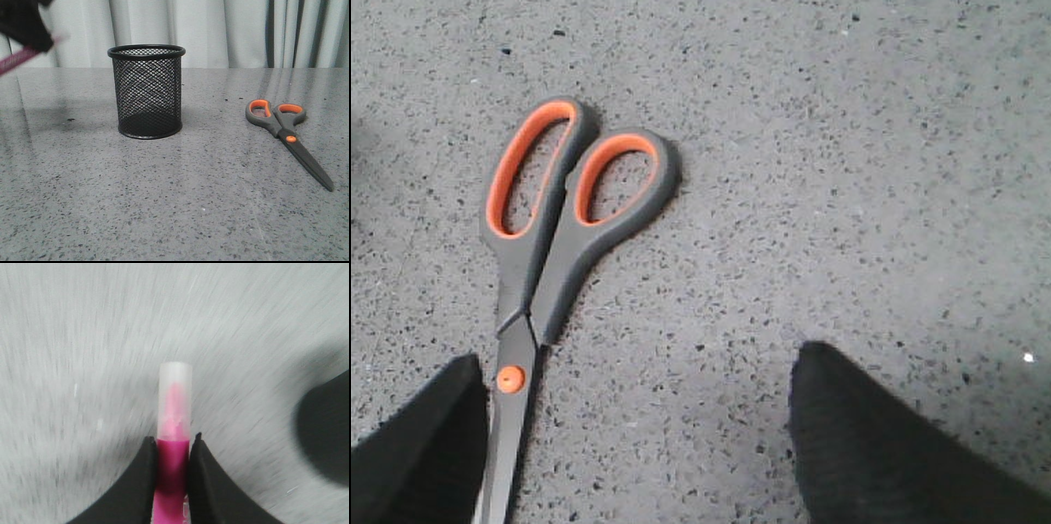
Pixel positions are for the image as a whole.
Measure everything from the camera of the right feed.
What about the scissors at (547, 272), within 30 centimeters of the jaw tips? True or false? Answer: true
